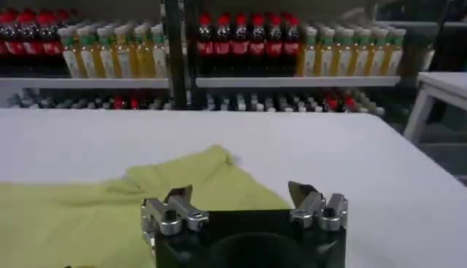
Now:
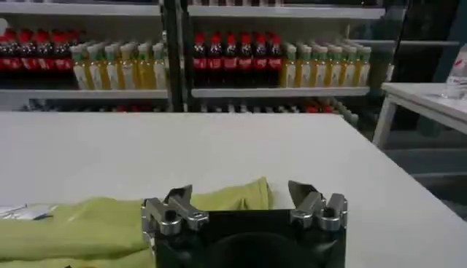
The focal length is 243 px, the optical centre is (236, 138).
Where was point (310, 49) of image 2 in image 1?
[333, 31]
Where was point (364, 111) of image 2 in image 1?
[391, 103]
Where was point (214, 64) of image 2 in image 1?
[221, 49]
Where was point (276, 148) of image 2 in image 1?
[303, 164]
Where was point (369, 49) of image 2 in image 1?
[403, 31]
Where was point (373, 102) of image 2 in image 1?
[404, 92]
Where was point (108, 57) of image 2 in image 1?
[101, 40]
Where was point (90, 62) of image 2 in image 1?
[81, 47]
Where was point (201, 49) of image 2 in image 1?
[206, 31]
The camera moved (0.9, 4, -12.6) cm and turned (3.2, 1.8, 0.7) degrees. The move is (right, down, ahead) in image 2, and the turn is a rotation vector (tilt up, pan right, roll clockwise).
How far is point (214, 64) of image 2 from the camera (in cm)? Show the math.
Match in image 1: (221, 49)
Lens distortion: small
Without the rotation = (221, 49) rotated by (-3.2, -1.8, -0.7) degrees = (213, 64)
Shift in x = 213 - 214 = -1 px, too small to triangulate
Depth ≈ 112.3 cm
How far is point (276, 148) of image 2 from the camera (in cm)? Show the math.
Match in image 1: (303, 164)
Lens distortion: small
Without the rotation = (303, 164) rotated by (-3.2, -1.8, -0.7) degrees = (296, 177)
Shift in y = 177 - 148 = 29 px
Pixels from centre = 177 - 138 = 39 px
Depth = (focal length * move down - pixels from centre * move ahead) / shift = (243 * 4 - 39 * (-12.6)) / 29 = (972 - (-491.4)) / 29 = 1463.4 / 29 = 50.5 cm
